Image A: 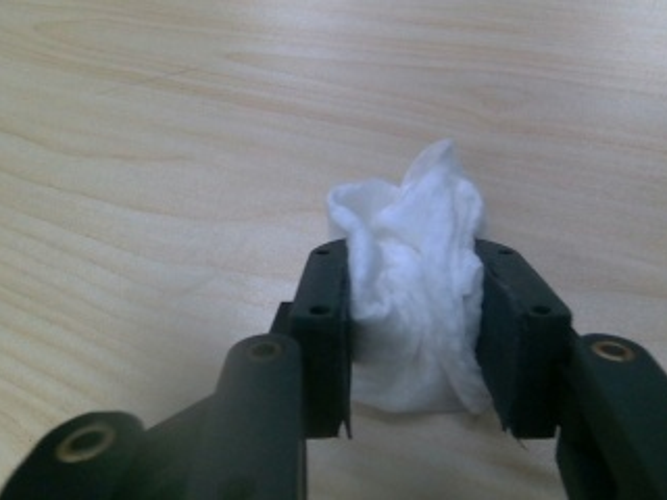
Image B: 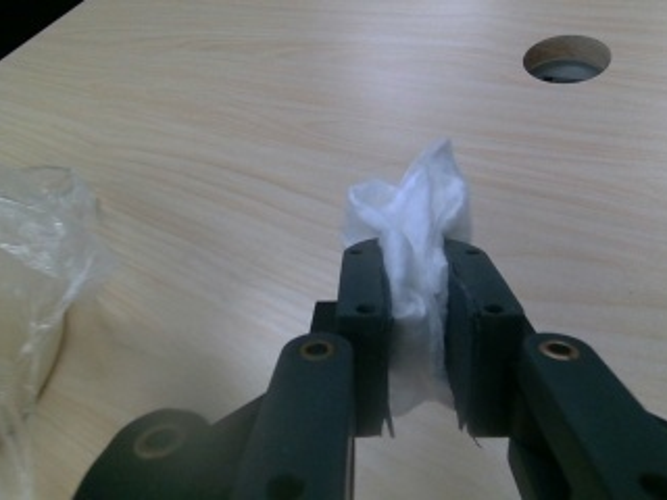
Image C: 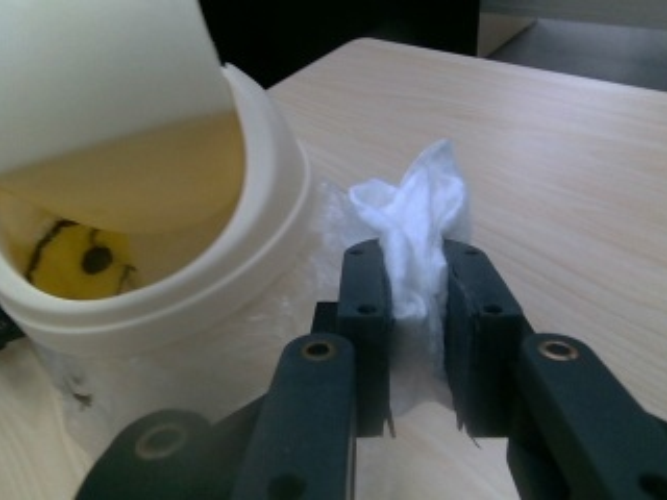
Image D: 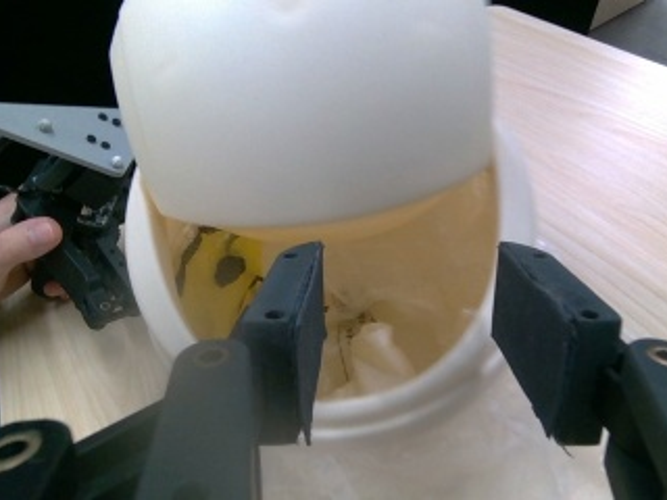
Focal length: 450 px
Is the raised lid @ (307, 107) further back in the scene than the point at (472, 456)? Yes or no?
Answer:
no
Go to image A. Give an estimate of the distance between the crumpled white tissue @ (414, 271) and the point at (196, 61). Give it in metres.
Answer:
0.135m
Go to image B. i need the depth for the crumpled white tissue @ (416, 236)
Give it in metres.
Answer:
0.107m
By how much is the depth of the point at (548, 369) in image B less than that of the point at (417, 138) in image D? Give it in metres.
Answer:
0.038m
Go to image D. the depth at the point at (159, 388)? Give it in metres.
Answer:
0.289m
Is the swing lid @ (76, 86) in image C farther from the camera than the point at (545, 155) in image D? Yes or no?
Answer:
no
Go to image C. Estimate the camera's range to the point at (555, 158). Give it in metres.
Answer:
0.357m
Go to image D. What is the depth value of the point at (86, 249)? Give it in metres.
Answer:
0.279m
